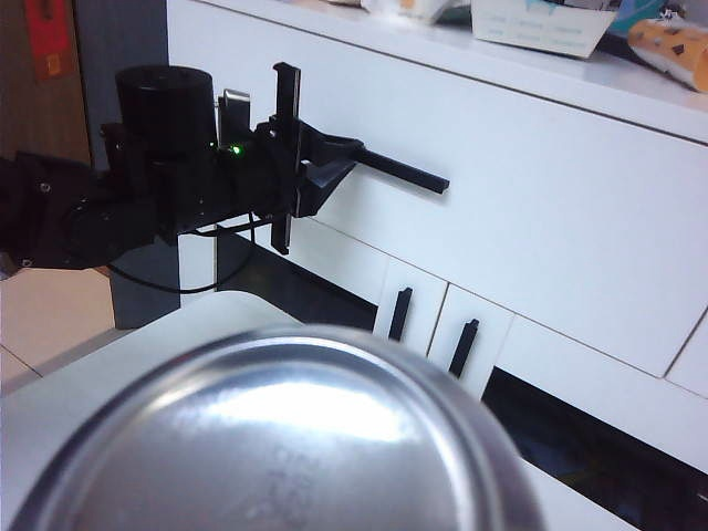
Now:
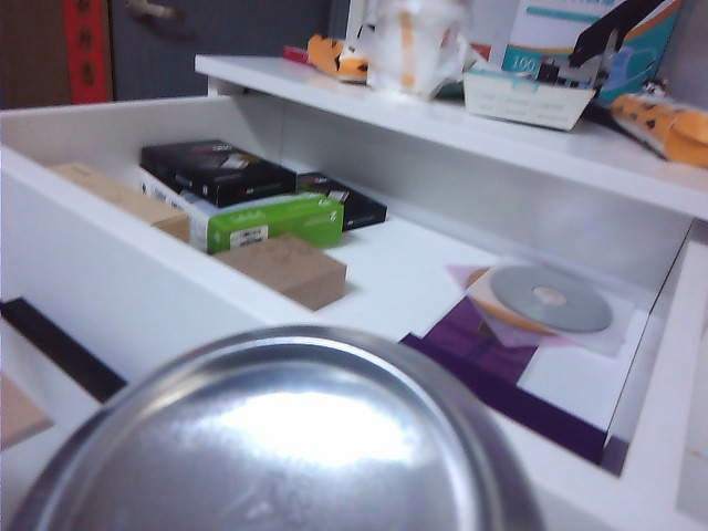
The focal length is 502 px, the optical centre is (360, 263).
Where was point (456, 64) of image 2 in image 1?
out of view
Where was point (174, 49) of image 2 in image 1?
out of view
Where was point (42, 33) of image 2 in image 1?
out of view
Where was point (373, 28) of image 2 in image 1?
out of view
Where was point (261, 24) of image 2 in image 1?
out of view
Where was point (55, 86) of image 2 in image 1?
out of view
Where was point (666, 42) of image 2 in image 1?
out of view
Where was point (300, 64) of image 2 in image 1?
out of view
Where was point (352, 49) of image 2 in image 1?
out of view
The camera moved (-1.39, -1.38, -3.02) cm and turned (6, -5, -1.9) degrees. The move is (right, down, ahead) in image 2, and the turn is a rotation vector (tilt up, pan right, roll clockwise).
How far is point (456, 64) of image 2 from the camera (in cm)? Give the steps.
In image 1: out of view, so can't triangulate
Depth ≈ 54.3 cm
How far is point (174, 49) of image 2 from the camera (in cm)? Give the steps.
In image 1: out of view, so can't triangulate
Depth ≈ 121.4 cm
